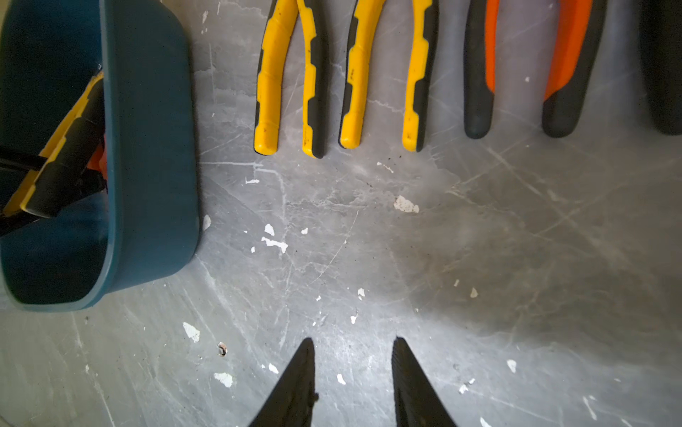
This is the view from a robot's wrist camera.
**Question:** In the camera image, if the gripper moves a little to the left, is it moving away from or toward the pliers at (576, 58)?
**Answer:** away from

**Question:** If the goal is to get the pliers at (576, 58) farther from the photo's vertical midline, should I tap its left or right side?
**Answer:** left

